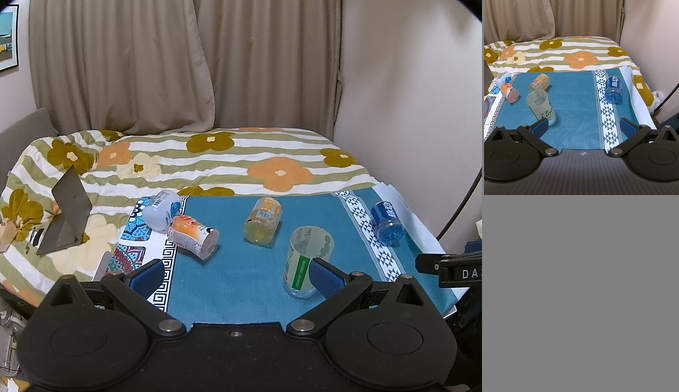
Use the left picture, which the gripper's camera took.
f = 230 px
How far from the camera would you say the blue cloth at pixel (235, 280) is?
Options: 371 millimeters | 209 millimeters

371 millimeters

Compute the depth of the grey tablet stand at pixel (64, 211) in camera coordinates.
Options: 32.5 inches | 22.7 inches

22.7 inches

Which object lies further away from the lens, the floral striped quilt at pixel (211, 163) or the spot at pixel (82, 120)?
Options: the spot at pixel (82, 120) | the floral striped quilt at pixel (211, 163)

the spot at pixel (82, 120)

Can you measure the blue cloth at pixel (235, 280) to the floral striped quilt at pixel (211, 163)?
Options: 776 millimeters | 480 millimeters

776 millimeters

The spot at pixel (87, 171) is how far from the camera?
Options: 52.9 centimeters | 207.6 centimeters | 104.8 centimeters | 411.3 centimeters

104.8 centimeters

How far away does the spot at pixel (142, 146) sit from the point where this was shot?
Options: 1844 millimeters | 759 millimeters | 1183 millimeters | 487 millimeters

1183 millimeters

